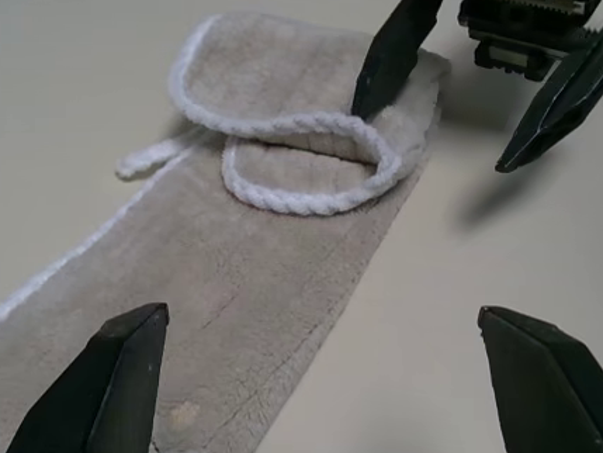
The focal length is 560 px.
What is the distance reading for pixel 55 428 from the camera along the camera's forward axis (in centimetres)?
7.4

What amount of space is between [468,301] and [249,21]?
196 millimetres

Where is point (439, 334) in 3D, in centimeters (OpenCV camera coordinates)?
(5.6, 4.4, 22.5)

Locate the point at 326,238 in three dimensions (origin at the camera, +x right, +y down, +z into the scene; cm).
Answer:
(1.2, 0.6, 26.5)

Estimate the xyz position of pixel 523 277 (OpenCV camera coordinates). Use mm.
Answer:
(97, 23, 247)

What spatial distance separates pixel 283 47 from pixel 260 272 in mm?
138

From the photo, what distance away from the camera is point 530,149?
23.7 centimetres

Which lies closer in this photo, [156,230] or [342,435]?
[342,435]

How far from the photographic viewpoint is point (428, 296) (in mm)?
240

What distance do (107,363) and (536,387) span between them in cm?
7.4

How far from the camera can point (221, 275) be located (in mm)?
246

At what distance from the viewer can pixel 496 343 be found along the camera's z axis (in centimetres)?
11.7

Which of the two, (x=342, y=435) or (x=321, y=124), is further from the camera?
(x=321, y=124)

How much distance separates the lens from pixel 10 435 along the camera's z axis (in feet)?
0.62

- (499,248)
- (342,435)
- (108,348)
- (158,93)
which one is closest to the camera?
(108,348)

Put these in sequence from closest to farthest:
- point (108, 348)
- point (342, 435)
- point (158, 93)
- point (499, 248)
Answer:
1. point (108, 348)
2. point (342, 435)
3. point (499, 248)
4. point (158, 93)

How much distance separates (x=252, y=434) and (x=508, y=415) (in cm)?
11.0

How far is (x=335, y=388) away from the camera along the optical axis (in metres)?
0.21

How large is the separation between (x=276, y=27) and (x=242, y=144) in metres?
0.07

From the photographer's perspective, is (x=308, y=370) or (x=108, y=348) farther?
(x=308, y=370)

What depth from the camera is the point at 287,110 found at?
0.968 ft

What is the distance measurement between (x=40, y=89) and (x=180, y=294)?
0.754 feet

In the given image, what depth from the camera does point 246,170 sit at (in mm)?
292
